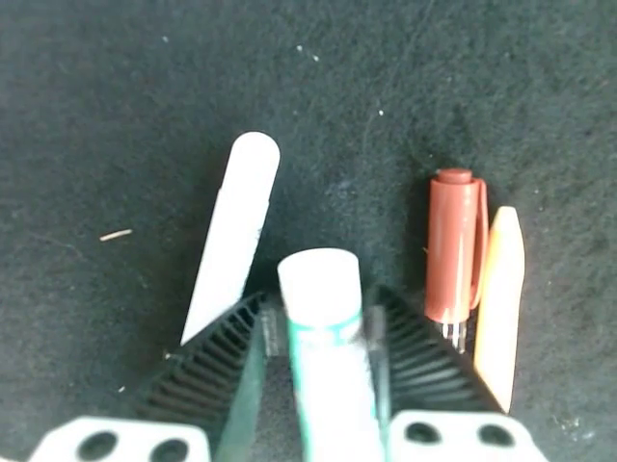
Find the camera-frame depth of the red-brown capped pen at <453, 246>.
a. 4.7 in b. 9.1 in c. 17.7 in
a. 4.7 in
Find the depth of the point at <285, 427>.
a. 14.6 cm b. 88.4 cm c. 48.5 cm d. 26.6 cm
a. 14.6 cm
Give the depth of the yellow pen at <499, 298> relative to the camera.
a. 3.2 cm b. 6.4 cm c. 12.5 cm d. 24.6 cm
c. 12.5 cm
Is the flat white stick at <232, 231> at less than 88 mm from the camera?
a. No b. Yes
a. No
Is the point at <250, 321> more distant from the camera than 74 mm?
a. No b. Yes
b. Yes
